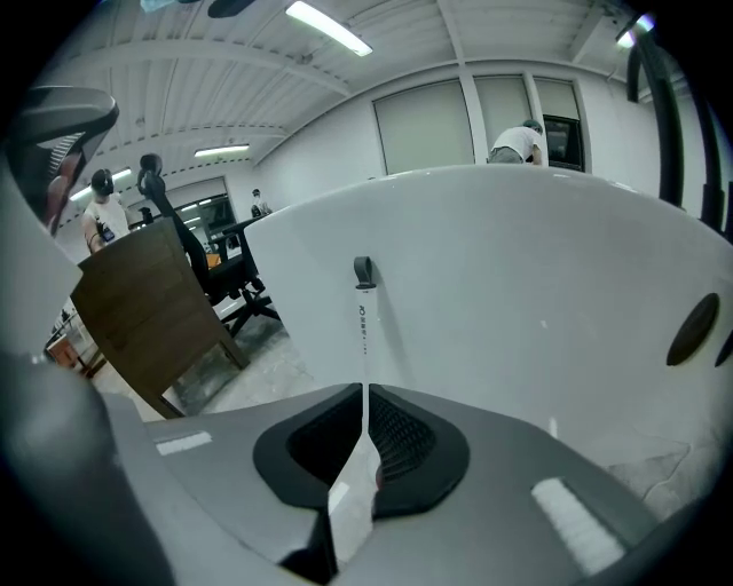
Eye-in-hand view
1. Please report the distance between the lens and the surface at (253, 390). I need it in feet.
About 1.9 ft from the camera.
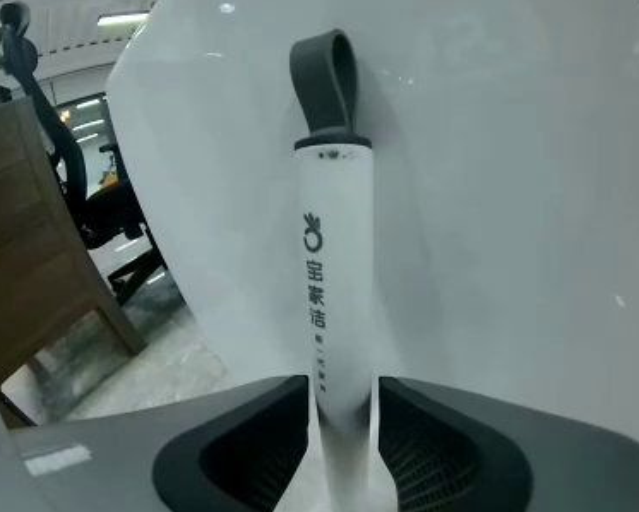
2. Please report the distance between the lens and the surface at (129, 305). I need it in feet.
About 3.0 ft from the camera.
